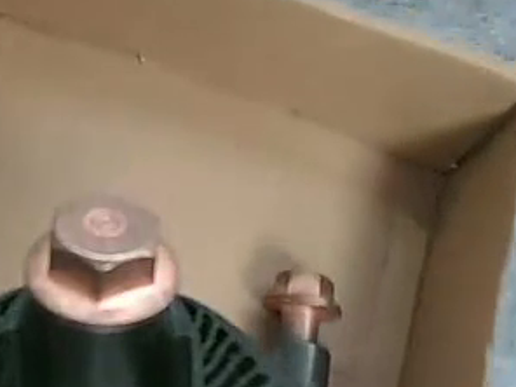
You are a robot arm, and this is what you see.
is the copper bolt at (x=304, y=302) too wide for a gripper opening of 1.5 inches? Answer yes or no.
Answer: no
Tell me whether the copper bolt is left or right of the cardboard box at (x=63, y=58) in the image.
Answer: right
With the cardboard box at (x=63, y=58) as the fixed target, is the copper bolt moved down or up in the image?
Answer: up
